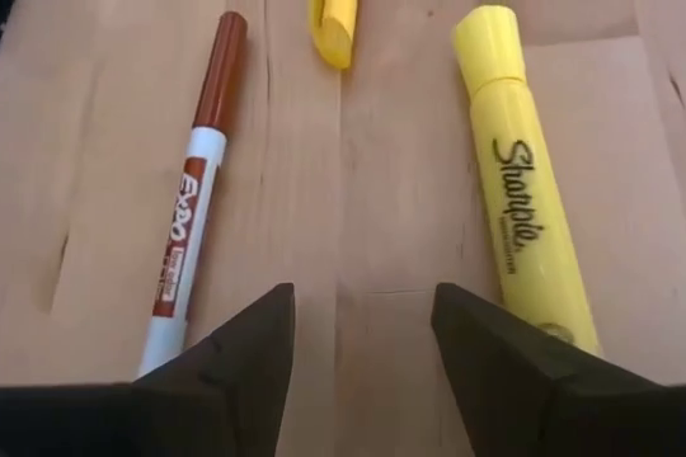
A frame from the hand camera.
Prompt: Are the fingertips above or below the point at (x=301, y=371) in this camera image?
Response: Above.

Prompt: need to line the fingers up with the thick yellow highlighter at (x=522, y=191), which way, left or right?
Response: right

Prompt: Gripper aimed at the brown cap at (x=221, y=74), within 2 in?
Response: No.

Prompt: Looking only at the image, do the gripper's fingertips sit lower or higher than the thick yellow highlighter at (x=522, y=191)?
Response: Lower.

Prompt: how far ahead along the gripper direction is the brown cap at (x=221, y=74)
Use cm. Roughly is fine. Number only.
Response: 5

